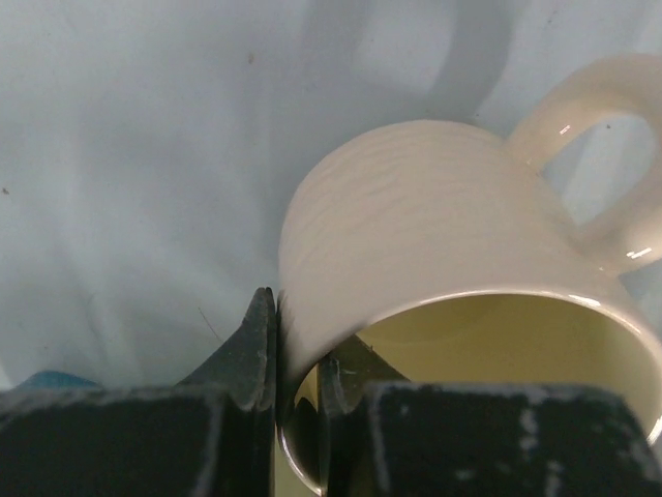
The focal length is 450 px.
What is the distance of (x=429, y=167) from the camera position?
0.111 metres

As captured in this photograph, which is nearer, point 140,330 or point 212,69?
point 212,69

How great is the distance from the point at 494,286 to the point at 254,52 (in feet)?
0.376

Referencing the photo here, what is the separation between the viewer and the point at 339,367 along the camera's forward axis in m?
0.084

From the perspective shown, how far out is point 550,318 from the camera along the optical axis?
5.31 inches

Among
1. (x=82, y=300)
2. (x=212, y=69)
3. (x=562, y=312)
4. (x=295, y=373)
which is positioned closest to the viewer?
(x=295, y=373)

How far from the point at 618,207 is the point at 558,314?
48mm

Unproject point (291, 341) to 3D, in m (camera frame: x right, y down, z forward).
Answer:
(-0.009, 0.021, 0.098)

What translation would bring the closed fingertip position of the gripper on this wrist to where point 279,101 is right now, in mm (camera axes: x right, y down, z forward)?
(-10, -70, 8)

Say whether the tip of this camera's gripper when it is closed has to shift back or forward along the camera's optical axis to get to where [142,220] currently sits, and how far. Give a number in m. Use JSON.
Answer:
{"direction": "forward", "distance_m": 0.030}

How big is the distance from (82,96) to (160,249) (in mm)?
65

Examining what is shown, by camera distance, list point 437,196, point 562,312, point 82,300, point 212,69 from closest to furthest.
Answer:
point 437,196, point 562,312, point 212,69, point 82,300

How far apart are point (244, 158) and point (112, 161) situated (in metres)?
0.052

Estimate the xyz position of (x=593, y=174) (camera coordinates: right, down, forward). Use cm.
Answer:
(9.7, -2.7, 16.8)

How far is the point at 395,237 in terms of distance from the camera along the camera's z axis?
96 millimetres

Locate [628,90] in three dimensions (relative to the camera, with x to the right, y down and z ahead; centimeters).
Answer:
(6.4, -3.4, 9.8)

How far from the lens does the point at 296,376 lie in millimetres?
82

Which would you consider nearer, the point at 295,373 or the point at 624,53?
the point at 295,373

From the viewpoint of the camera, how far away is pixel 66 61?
152 mm

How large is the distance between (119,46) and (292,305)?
11.4 cm

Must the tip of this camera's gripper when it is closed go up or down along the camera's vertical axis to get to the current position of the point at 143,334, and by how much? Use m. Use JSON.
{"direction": "down", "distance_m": 0.023}

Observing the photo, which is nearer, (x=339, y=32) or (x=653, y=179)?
(x=653, y=179)

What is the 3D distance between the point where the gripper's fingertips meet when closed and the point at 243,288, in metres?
0.054

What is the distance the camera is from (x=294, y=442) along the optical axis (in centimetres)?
8.0

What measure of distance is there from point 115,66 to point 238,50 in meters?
0.044

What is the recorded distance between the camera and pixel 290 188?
0.565 feet

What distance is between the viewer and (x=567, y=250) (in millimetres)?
94
